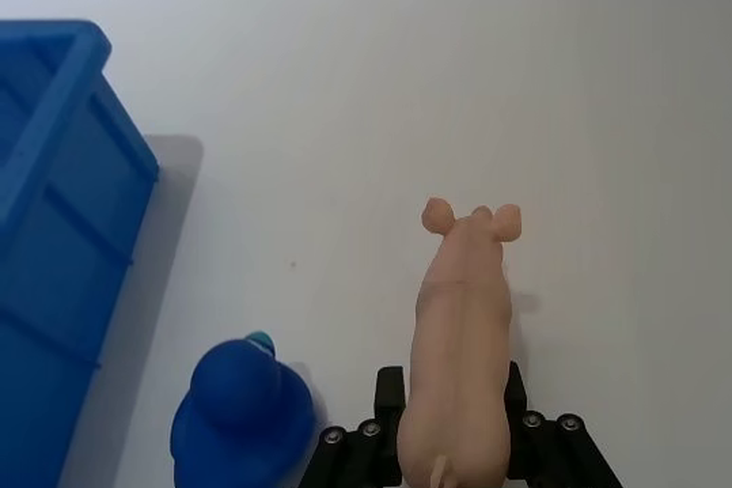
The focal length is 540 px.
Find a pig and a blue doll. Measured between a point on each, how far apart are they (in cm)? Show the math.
Pig: at (461, 330), depth ≈ 15.3 cm
Blue doll: at (246, 428), depth ≈ 16.1 cm
Gap in the image plane ≈ 7.1 cm
Depth gap = 16.1 - 15.3 = 0.8 cm
Straight-line distance = √(gap in the image plane² + depth gap²) = √(7.1² + 0.8²) = 7.1 cm
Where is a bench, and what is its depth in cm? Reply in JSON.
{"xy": [679, 125], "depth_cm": 27.2}
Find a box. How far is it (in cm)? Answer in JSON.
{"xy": [55, 193], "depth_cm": 18.5}
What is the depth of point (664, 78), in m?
0.292
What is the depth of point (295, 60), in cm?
30.9
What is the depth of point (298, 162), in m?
0.265
